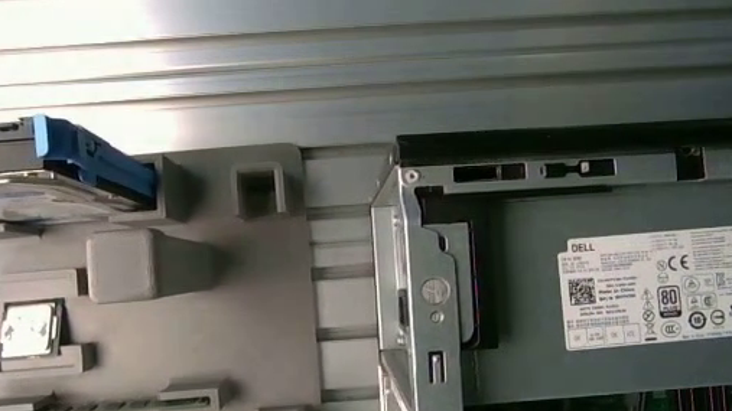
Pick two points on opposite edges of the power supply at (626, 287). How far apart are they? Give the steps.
Physical size ≈ 7.8 cm
Endpoints: (618, 186), (634, 389)
Size in the image = √((634 - 618)² + (389 - 186)²) = 204 px
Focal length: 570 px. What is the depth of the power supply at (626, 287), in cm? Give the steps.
Depth = focal length × physical size / size in the image = 570 × 7.8 / 204 = 21.8 cm
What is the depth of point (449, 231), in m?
0.204
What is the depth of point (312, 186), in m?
0.376
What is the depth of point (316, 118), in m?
0.378
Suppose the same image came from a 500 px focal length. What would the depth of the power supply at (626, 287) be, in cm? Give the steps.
Depth = focal length × physical size / size in the image = 500 × 7.8 / 204 = 19.1 cm
